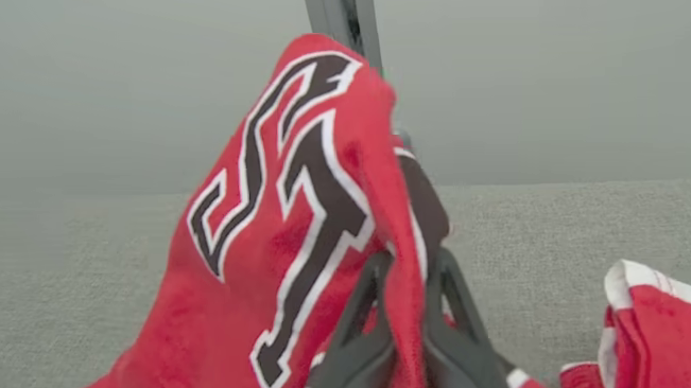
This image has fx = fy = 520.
Guess how far the spot at pixel (73, 59) is from the lens. In centimetres, please. Round it. 63 cm
If I'm looking through this camera, how far away is the red cloth located at (255, 304)? In centimetres, please. Round it. 12 cm
In terms of depth, which comes first from the camera: the spot at pixel (675, 331) or the spot at pixel (538, 47)? The spot at pixel (675, 331)
What's the camera's distance to the spot at pixel (170, 182)? In centimetres, please. Round it. 73 cm
Is the gap between the camera and the spot at pixel (548, 133) smaller than 30 cm? No
Range to the spot at pixel (156, 31)? In centimetres, please. Round it. 59 cm
